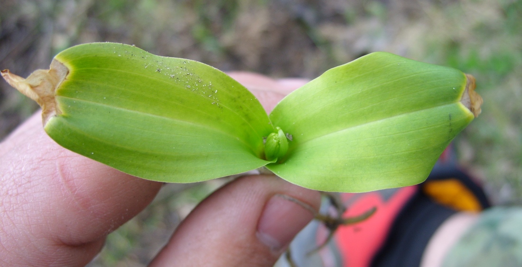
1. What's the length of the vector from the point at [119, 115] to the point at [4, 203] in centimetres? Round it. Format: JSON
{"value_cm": 5}
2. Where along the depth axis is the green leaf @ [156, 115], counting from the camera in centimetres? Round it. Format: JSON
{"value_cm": 9}
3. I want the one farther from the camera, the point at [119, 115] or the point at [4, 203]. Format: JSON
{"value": "point at [4, 203]"}
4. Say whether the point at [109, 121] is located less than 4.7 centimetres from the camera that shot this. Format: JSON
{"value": false}
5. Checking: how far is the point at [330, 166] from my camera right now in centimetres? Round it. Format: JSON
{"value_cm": 9}
